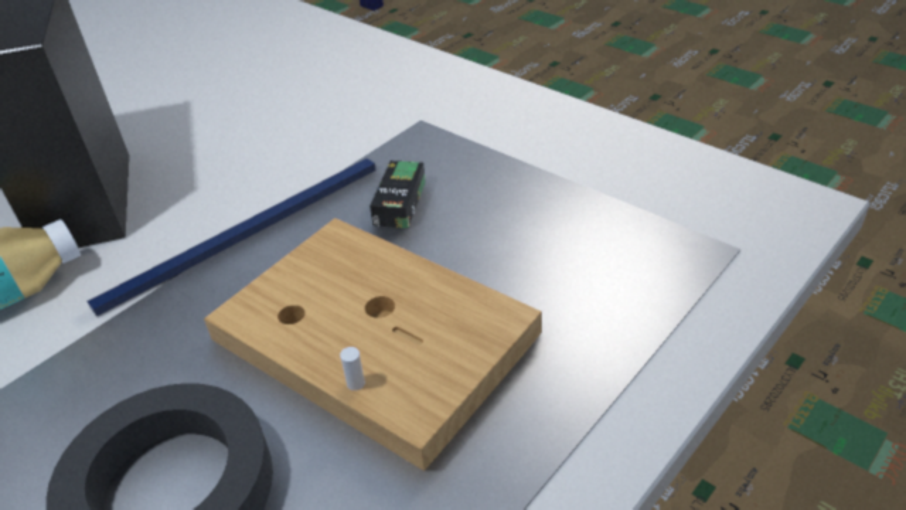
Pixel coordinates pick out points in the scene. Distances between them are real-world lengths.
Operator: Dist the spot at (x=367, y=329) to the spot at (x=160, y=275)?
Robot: approximately 17.9 cm
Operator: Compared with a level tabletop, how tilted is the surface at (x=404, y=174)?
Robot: approximately 0°
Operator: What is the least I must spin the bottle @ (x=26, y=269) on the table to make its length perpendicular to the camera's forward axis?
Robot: approximately 40°
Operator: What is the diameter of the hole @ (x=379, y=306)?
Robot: approximately 2.1 cm
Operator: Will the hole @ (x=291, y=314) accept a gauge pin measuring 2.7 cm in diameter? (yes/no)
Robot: no
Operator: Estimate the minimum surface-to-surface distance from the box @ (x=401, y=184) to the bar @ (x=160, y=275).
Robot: approximately 2.2 cm
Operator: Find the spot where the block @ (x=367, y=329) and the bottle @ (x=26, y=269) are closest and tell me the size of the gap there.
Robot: approximately 13.5 cm
